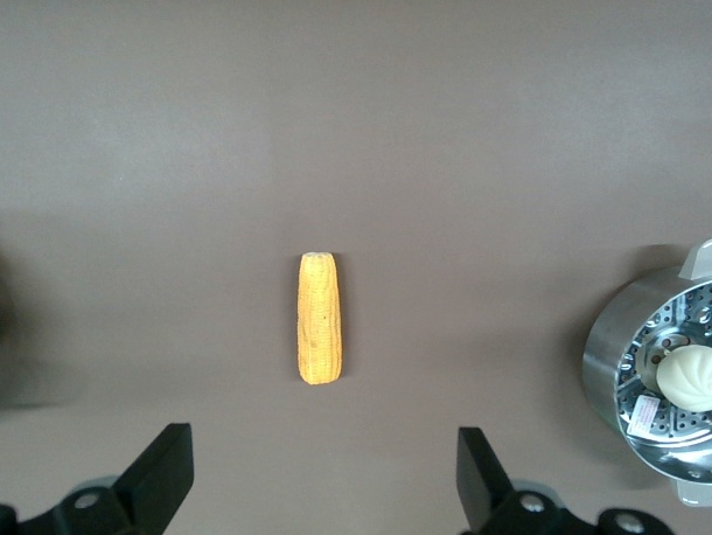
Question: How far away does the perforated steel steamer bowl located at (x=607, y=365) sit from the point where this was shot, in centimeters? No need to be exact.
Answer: Depth: 49 cm.

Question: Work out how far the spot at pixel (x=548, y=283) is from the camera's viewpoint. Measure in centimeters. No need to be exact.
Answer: It's 54 cm away.

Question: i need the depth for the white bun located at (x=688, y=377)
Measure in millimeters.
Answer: It's about 516 mm away.

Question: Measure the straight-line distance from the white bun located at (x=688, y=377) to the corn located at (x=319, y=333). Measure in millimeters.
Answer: I'd say 431 mm.

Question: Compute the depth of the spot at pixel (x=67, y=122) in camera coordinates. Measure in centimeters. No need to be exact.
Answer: The depth is 52 cm.

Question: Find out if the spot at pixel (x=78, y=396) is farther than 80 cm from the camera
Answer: no

